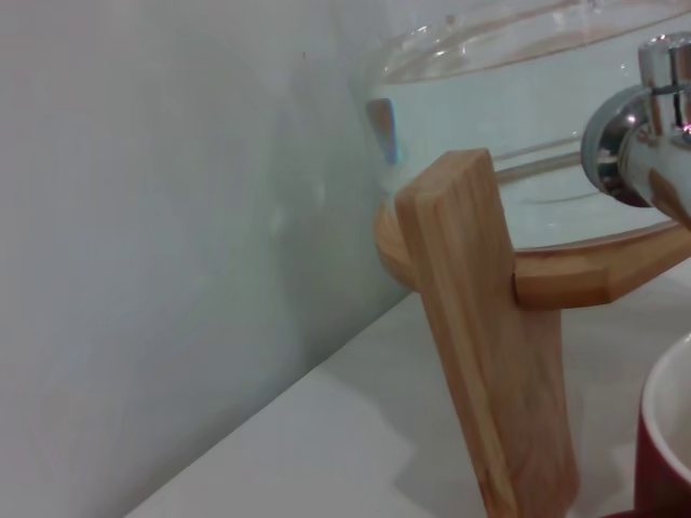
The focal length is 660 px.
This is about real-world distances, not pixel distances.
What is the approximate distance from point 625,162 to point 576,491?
134 mm

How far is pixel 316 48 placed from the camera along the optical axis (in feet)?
1.18

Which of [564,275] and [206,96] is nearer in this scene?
[564,275]

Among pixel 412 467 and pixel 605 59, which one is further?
pixel 412 467

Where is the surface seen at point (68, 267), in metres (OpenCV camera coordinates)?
(-0.117, 0.002, 0.287)

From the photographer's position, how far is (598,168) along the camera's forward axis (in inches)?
7.00

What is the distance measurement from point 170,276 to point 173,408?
6.7 cm

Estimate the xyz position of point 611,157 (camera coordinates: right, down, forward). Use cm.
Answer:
(7.1, -2.7, 17.2)

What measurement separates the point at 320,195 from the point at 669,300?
0.625ft

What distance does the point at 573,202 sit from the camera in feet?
0.63

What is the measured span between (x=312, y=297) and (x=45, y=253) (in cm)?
15.1

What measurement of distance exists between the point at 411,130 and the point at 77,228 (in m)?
0.16

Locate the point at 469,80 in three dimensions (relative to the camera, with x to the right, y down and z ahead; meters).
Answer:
(0.038, -0.053, 0.193)

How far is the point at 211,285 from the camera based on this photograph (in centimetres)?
33.5

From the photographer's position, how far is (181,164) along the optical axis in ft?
1.03

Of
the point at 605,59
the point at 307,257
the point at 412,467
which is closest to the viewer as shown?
the point at 605,59

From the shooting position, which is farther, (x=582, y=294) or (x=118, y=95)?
(x=118, y=95)

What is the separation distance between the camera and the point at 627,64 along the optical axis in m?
0.16

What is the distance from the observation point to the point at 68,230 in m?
0.28

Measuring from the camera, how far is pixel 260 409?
0.37 metres

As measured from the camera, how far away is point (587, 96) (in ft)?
0.57

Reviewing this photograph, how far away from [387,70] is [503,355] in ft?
0.33

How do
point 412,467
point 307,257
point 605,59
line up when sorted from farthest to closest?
point 307,257 → point 412,467 → point 605,59
